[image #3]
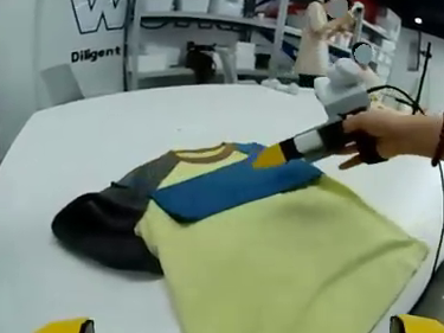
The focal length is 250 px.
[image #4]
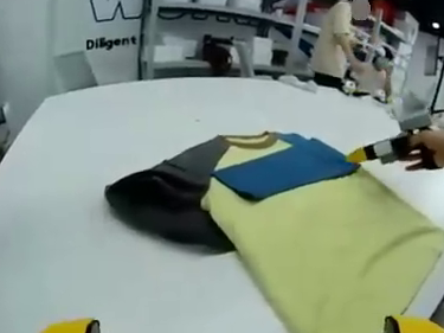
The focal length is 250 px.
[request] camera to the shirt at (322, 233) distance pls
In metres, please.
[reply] 0.29 m.
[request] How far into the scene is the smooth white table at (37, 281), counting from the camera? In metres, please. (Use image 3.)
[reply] 0.21 m.
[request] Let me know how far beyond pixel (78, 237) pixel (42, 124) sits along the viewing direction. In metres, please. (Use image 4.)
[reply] 0.32 m.
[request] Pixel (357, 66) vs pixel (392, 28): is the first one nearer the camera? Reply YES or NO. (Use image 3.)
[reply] YES.
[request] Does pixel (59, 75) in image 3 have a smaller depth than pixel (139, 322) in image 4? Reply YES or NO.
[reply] NO.
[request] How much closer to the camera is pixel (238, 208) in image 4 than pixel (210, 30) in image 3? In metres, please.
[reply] 2.40 m.
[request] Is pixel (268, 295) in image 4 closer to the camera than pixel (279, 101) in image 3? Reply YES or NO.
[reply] YES.
